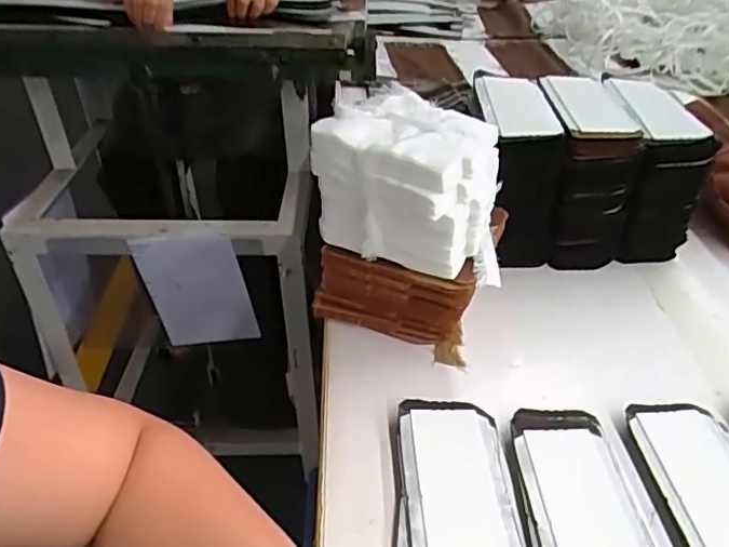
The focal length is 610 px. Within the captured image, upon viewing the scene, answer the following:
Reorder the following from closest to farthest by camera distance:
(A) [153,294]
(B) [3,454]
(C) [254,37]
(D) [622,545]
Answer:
1. (B) [3,454]
2. (D) [622,545]
3. (C) [254,37]
4. (A) [153,294]

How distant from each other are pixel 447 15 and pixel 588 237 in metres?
0.81

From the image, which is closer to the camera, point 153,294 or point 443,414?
point 443,414

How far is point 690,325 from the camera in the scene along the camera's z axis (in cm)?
57.6

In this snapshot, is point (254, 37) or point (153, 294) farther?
point (153, 294)

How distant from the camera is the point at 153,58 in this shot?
79.3 cm

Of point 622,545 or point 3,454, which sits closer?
point 3,454

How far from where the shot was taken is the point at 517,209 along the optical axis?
0.59 metres

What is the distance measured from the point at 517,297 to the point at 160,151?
702 mm

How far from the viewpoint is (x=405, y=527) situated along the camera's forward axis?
406 millimetres

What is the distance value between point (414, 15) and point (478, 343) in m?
0.88

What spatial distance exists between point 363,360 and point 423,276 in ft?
0.33

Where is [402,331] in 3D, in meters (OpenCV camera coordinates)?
(0.035, 0.053, 0.560)

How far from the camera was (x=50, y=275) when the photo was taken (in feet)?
3.04

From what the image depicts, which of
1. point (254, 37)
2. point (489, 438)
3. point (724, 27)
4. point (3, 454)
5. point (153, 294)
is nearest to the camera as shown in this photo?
point (3, 454)

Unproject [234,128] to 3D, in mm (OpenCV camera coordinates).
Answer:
(-234, -264, 1131)

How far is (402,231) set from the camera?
47.5 centimetres

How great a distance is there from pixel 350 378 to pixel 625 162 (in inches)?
13.16

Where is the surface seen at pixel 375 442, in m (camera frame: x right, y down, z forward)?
(0.009, 0.129, 0.466)

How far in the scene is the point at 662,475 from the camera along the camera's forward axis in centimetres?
43.3

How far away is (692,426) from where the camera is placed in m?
0.47

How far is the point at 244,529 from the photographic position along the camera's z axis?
33.4cm

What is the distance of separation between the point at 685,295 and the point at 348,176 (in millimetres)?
383
